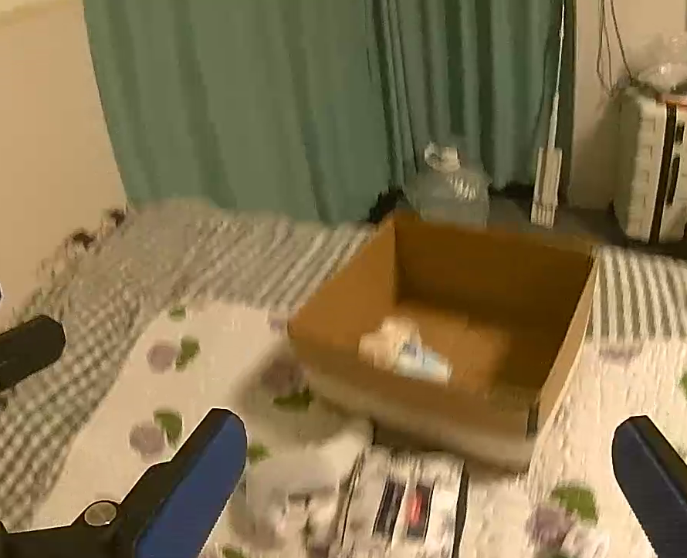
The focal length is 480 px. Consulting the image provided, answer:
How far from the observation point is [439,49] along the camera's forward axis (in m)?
2.02

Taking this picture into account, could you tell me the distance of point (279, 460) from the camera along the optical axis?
1.158 feet

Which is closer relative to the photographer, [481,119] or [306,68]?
[306,68]

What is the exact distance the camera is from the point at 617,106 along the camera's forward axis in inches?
69.07

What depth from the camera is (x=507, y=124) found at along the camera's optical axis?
2.09 m

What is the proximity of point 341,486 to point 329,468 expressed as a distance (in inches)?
0.86

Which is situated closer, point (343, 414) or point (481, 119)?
point (343, 414)

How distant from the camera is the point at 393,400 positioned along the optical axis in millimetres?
358

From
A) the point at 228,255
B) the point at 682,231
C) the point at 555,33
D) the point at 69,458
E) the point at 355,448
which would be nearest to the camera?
the point at 355,448

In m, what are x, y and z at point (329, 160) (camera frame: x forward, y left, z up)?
(1.838, 0.064, 0.462)

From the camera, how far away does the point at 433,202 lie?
1676 millimetres

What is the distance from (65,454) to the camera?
0.43 metres

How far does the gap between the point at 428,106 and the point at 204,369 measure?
199.7 centimetres

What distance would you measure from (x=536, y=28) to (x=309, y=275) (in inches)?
72.41

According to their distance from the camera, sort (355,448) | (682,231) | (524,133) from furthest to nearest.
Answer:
(524,133)
(682,231)
(355,448)

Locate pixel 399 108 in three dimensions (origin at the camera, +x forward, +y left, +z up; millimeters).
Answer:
(2202, -252, 829)

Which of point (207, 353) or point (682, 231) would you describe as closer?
point (207, 353)

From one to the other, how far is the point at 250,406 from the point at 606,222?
1.96 m

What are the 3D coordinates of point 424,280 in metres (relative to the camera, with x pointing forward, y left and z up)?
(0.522, -0.090, -0.002)

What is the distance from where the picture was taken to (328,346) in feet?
1.21

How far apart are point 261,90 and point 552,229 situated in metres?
1.36

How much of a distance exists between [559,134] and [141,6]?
1.82 meters

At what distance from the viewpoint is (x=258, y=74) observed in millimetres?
1363
